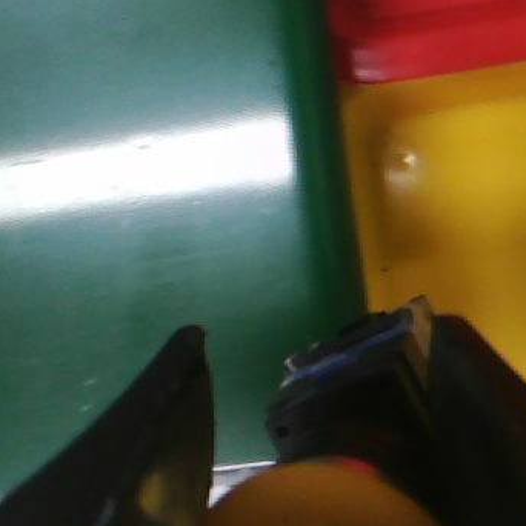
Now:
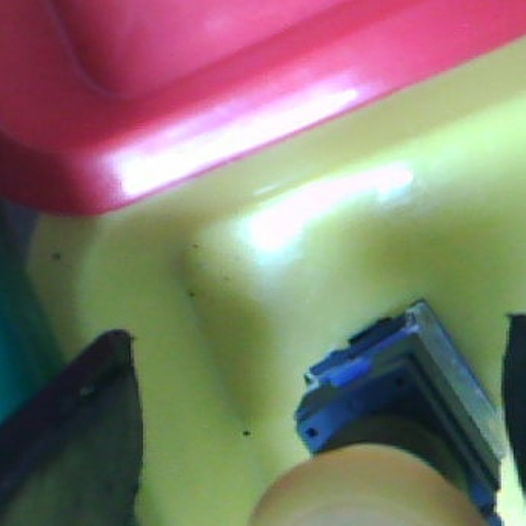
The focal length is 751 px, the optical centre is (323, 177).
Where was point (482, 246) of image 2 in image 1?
out of view
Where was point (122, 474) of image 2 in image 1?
on the gripper
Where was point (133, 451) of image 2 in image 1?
on the gripper
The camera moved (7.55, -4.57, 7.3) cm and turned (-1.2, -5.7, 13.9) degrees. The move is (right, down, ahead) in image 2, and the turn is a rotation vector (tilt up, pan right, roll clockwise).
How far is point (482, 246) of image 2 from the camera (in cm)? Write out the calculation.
Match in image 1: out of view, so can't triangulate
Depth by eye ≈ 17.1 cm
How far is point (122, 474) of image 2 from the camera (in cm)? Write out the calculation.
Match in image 1: it moves with the camera, so can't triangulate
Depth by eye ≈ 10.3 cm
